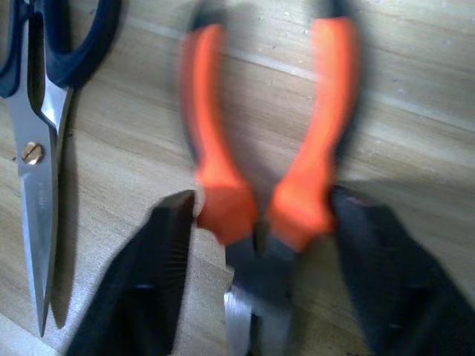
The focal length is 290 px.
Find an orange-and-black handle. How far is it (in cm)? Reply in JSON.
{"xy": [299, 213], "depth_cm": 9.3}
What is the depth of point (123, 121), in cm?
13.0
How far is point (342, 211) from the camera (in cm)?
9.1
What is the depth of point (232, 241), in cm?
10.0
